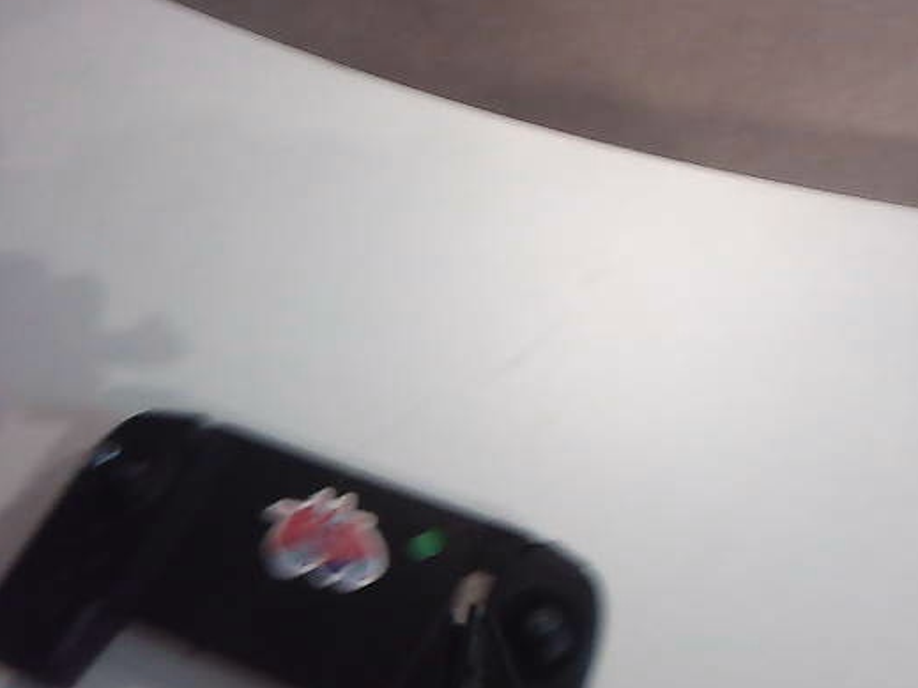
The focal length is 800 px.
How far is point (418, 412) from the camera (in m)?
0.355
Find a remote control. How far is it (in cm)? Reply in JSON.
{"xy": [287, 572], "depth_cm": 30.1}
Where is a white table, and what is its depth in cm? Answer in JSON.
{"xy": [711, 358], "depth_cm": 36.0}
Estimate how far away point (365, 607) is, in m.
0.295
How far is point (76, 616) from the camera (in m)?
0.285
